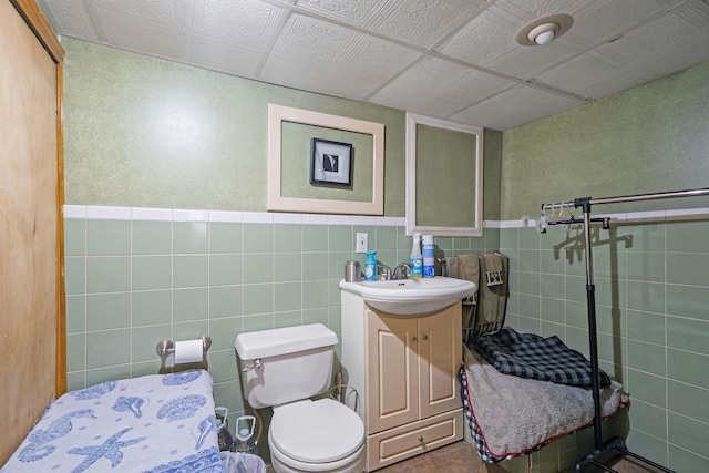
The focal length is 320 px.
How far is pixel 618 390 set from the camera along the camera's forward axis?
5.75 feet

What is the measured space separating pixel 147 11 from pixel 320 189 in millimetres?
1053

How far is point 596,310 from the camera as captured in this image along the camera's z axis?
6.34 feet

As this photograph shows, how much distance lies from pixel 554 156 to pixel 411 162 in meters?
1.00

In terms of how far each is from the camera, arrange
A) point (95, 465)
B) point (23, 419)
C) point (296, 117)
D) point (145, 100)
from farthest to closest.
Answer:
point (296, 117) → point (145, 100) → point (23, 419) → point (95, 465)

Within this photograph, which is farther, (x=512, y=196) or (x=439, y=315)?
(x=512, y=196)

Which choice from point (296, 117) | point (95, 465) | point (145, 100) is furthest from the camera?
point (296, 117)

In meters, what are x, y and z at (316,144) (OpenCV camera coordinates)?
(-0.22, -0.53, 1.81)

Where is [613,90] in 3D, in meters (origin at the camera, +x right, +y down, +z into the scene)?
(1.48, -0.84, 1.81)

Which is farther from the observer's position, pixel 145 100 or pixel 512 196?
pixel 512 196

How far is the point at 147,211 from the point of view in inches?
58.1

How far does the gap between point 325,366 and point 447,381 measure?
0.76 metres

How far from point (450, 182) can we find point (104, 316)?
215cm

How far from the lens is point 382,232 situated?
2.05m

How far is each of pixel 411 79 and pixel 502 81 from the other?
50 cm

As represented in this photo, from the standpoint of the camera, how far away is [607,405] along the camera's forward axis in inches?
66.2

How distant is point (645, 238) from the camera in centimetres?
173

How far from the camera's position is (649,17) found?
1194mm

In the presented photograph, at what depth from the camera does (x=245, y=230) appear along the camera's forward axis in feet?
5.48

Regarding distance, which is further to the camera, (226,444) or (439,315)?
(439,315)

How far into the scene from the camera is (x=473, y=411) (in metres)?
1.66

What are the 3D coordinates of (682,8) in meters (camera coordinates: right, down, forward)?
(1.19, -0.83, 1.15)

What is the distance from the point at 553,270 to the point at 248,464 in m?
2.11
